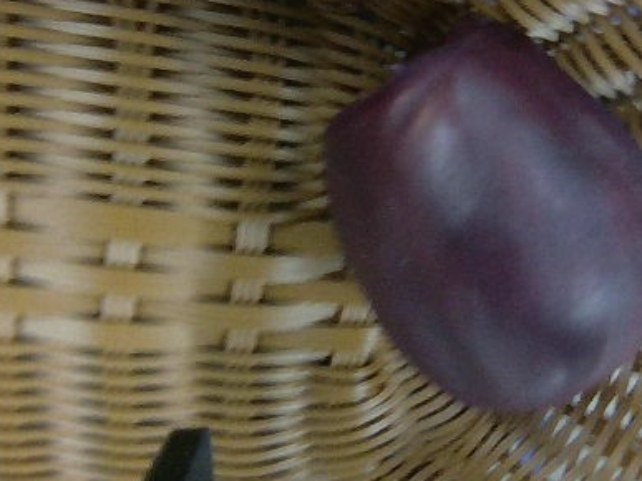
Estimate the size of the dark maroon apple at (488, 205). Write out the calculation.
Physical size ≈ 8.1 cm
Endpoints: (392, 78), (612, 369)
Size in the image = √((612 - 392)² + (369 - 78)²) = 365 px
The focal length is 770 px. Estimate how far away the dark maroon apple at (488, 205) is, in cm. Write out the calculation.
Distance = focal length × physical size / size in the image = 770 × 8.1 / 365 = 17.1 cm
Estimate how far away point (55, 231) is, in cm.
20.4
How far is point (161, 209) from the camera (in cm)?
20.8
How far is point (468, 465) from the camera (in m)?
0.245
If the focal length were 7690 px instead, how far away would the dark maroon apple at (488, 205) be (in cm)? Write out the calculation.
Distance = focal length × physical size / size in the image = 7690 × 8.1 / 365 = 170.7 cm
